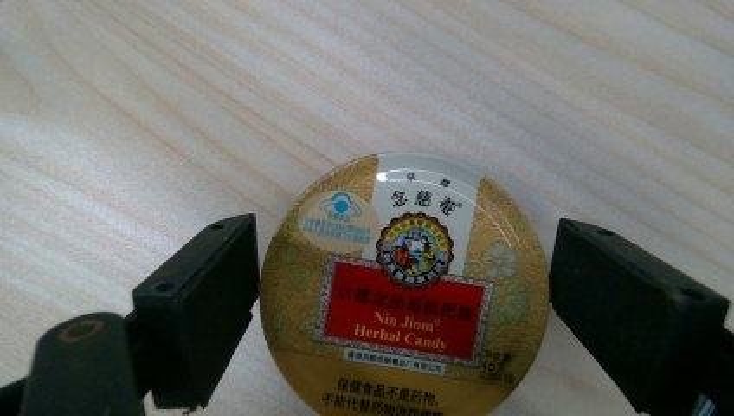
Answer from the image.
the spot at pixel 205,193 camera range = 11 cm.
camera range to the spot at pixel 269,42 = 11 cm.
more distant: the spot at pixel 700,113 or the spot at pixel 97,319 = The spot at pixel 700,113.
the spot at pixel 289,85 distance from viewpoint = 11 cm.
